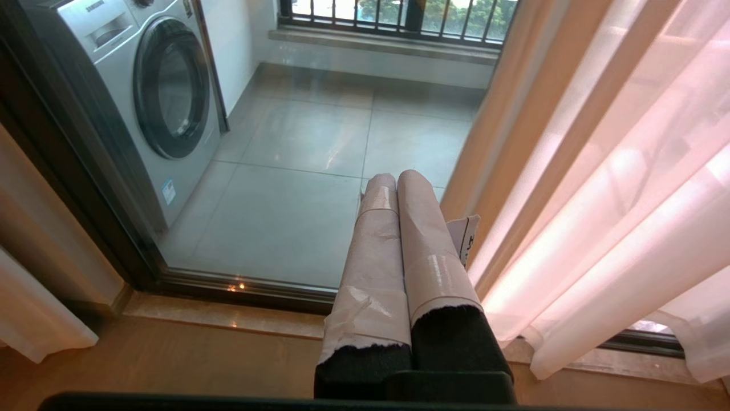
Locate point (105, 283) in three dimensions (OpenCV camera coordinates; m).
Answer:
(-0.702, 0.203, 0.974)

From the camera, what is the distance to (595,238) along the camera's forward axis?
2.255ft

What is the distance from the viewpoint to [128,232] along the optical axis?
0.90 meters

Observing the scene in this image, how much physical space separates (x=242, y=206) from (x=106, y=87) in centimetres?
58.4

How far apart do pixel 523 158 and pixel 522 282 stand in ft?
1.55

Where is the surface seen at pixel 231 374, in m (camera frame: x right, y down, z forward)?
(-0.359, 0.440, 0.962)

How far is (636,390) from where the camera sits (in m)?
1.01

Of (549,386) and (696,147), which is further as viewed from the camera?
(549,386)

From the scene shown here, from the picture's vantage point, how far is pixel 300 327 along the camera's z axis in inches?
40.79

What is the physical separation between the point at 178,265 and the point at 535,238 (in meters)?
1.03

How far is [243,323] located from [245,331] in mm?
22

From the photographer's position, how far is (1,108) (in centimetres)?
64.5

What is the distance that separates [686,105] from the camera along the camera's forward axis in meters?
0.49

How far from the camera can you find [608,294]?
31.08 inches

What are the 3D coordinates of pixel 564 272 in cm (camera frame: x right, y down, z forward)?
(41.6, 13.6, 77.4)

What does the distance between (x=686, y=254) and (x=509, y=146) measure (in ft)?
1.48

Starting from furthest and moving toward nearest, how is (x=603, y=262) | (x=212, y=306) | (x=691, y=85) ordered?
1. (x=212, y=306)
2. (x=603, y=262)
3. (x=691, y=85)

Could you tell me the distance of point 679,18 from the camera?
41.8 centimetres

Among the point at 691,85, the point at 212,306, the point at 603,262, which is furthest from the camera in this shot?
the point at 212,306

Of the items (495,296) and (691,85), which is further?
(495,296)

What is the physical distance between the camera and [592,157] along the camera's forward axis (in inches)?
21.63

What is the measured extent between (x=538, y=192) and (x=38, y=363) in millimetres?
1265

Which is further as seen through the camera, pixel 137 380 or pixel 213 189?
pixel 213 189
